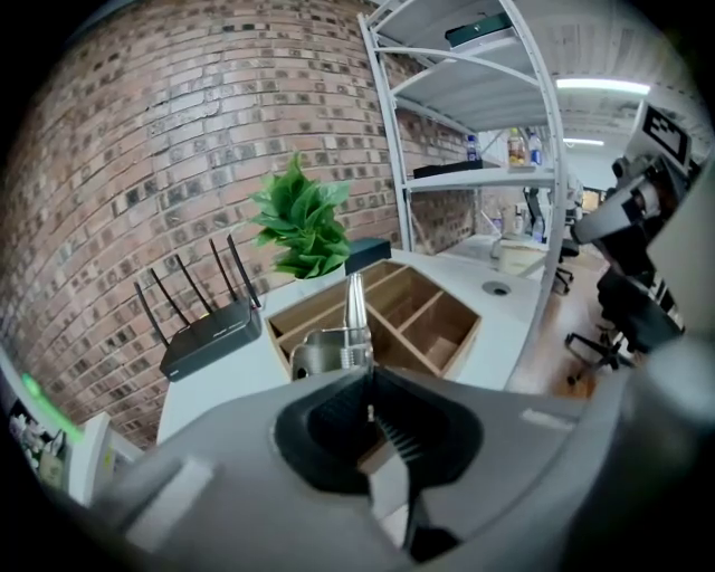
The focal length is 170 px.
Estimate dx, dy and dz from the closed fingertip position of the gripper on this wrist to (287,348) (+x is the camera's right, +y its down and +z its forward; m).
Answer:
(-0.076, 0.005, 0.031)

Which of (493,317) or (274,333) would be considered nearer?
(274,333)

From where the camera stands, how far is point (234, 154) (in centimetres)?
34.3

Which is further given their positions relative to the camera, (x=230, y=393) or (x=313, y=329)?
(x=230, y=393)

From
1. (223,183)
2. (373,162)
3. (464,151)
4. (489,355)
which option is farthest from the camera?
(464,151)

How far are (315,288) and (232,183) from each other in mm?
419

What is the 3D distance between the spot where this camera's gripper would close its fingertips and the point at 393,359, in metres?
0.07

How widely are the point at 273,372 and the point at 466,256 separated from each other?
1.01 meters

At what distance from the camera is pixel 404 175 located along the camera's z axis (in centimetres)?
61.9

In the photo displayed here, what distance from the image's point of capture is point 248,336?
29.7cm

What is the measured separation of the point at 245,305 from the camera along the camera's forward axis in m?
0.36

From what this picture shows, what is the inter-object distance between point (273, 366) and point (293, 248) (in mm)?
214

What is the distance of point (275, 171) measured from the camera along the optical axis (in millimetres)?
426

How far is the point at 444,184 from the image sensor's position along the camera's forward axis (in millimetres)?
487

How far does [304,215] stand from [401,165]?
1.914 feet

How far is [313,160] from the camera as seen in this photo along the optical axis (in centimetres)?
47.5

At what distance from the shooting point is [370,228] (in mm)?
676

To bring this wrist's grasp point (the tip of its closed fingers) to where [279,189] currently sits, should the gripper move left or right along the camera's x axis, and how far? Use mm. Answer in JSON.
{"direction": "left", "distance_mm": 122}

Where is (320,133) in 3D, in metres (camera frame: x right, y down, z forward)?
(-0.145, -0.518, 0.451)

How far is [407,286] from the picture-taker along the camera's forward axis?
0.771ft

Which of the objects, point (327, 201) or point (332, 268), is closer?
point (327, 201)

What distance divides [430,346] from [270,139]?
2.211 feet

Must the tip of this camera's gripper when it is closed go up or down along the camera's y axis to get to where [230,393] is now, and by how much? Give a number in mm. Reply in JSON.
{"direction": "down", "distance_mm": 120}

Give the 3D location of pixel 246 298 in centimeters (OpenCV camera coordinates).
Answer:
(-30.9, 3.8, 39.7)

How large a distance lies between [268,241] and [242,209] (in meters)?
0.31

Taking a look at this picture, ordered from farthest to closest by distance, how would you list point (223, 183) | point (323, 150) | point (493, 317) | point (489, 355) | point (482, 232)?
point (482, 232)
point (323, 150)
point (223, 183)
point (493, 317)
point (489, 355)

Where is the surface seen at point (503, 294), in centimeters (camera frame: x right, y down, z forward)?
(29.6, 2.0, 29.4)
